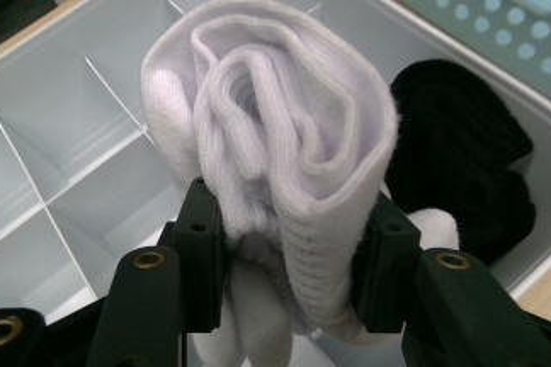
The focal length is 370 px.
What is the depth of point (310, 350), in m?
0.19
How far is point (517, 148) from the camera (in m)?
0.14
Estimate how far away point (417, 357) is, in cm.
7.5
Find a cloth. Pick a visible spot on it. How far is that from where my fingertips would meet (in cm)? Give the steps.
Where the fingertips would meet: at (287, 210), depth ≈ 11.2 cm
Cloth: at (463, 140), depth ≈ 13.8 cm
Ahead = object depth - fingertip depth = 13.8 - 11.2 = 2.6 cm
Right of the fingertips ≈ 6.9 cm
Down from the fingertips ≈ -2.6 cm
Total distance = sqrt(ahead^2 + right^2 + down^2) = sqrt(2.6^2 + 6.9^2 + (-2.6)^2) = 7.8 cm
